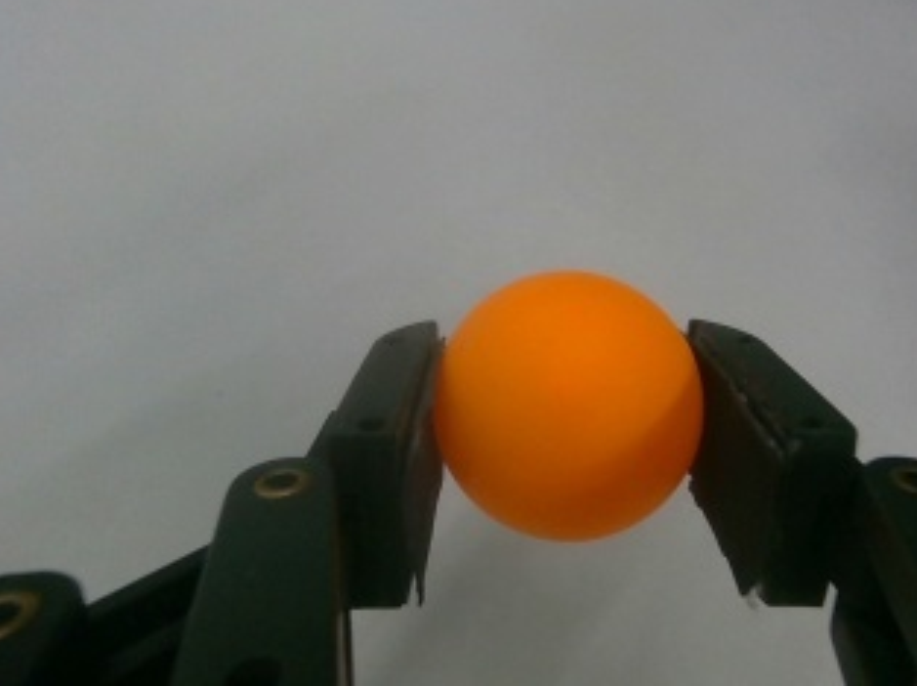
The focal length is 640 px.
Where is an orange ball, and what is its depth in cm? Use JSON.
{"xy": [566, 408], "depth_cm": 7.0}
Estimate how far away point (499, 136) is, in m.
0.227
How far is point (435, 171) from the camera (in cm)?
21.2
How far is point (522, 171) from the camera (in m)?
0.221
